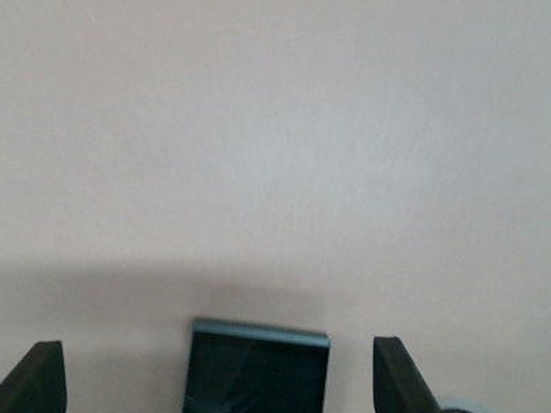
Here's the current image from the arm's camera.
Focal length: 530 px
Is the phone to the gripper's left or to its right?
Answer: Right
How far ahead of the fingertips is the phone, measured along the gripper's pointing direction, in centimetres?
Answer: Roughly 9.8 cm
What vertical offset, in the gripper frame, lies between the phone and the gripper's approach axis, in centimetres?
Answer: 7.8 cm down
